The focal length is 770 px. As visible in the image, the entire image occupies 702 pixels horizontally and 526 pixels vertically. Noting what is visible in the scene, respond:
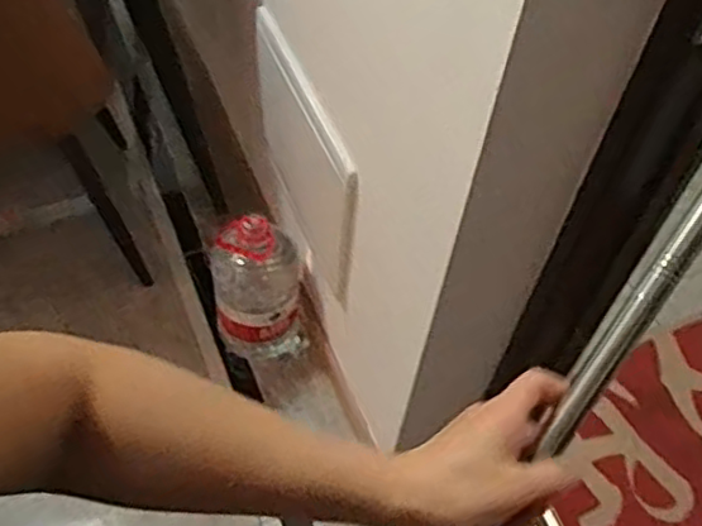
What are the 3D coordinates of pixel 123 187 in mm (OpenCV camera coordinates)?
(-436, -145, 1505)

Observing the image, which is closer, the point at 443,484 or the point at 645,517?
the point at 443,484

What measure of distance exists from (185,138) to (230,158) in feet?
0.524

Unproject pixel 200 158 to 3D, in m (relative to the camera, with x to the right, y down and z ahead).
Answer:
(-0.390, -0.271, 2.026)

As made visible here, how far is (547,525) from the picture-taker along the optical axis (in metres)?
1.315

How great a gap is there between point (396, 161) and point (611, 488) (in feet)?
2.407

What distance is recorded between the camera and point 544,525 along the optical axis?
4.322ft

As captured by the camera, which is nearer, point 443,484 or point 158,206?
point 443,484

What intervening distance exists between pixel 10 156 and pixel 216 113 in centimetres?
64.2

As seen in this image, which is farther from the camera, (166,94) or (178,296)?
(166,94)

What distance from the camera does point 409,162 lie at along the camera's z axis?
4.674ft

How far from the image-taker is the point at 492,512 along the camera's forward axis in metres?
0.410

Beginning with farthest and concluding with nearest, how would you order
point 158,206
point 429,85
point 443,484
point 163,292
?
point 158,206, point 163,292, point 429,85, point 443,484

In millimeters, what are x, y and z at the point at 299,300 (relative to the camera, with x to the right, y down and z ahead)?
(-96, 69, 1448)

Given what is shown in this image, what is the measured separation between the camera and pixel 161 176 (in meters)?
2.075

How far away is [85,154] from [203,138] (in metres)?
0.582

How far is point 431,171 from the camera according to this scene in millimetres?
1414

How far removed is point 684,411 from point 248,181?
1137 millimetres

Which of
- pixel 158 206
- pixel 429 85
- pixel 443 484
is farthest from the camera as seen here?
pixel 158 206

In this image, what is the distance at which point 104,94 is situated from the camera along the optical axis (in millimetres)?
1439

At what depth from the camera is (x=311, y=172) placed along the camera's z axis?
138.8cm

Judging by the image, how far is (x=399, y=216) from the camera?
1458 mm

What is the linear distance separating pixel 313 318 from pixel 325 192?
25.3 centimetres
